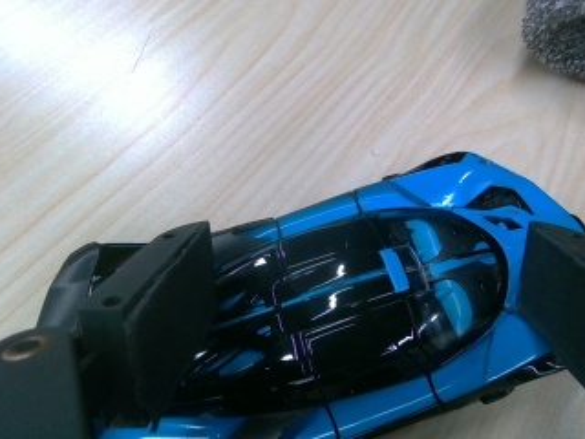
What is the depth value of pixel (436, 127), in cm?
15.5 centimeters.
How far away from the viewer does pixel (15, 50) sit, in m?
0.211 meters.
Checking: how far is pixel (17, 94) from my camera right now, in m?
0.196 meters.
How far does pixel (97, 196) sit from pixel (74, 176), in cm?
1.6 centimeters.
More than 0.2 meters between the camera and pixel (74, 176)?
No.
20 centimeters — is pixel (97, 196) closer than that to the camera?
Yes.
